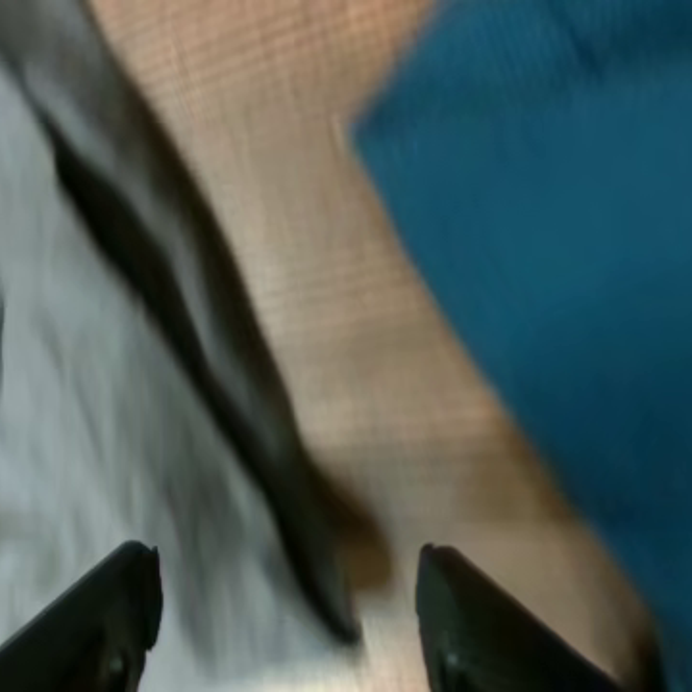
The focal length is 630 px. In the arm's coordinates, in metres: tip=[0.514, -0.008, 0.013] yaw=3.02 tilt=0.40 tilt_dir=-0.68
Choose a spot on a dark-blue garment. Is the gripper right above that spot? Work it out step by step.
Dark-blue garment: pixel (637, 152)
Spot straight below the gripper: (323, 516)
Offset right in the picture ≈ 0.042 m
Offset up in the picture ≈ 0.062 m
Picture right, in the arm's axes = (cos(yaw), sin(yaw)) = (cos(3.02), sin(3.02)) = (-0.993, 0.121)
Picture up, in the arm's axes = (-sin(yaw), cos(yaw)) = (-0.121, -0.993)
Move = offset right × picture right + offset up × picture up = 0.042 × (-0.993, 0.121) + 0.062 × (-0.121, -0.993) = (-0.049, -0.056) m
Target = tip + move = (0.514, -0.008) + (-0.049, -0.056) = (0.465, -0.064) m
Length of the move = √((-0.049)² + (-0.056)²) = 0.074 m
Lined up (within 0.02 m)? 0.074 ≥ 0.02, so no
